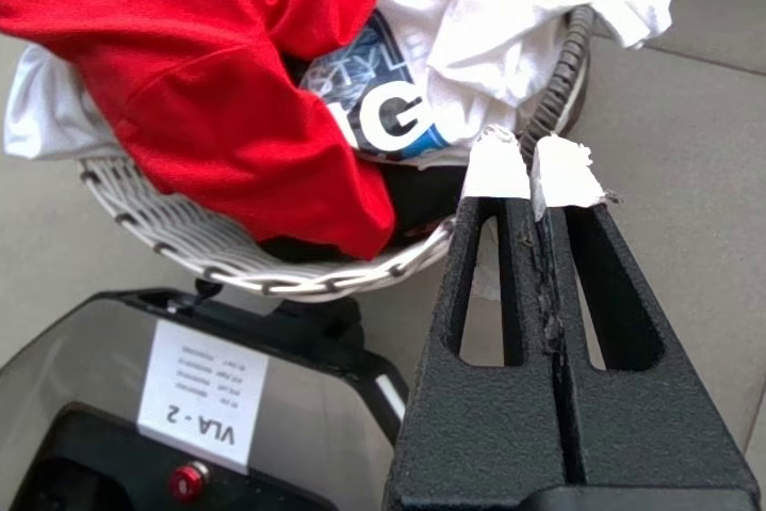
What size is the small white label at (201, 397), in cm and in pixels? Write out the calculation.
True span ≈ 9.4 cm
Edge pixels: (190, 453), (214, 337)
Span in pixels = sqrt((214 - 190)^2 + (453 - 337)^2) = 118 px
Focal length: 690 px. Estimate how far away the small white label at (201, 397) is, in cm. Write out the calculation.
Depth = focal length * true span / span in pixels = 690 * 9.4 / 118 = 55.0 cm
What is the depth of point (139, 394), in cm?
54.5
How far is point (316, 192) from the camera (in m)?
0.400
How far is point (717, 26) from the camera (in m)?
0.694
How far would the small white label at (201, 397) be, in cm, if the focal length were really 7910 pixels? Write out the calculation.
Depth = focal length * true span / span in pixels = 7910 * 9.4 / 118 = 630.1 cm
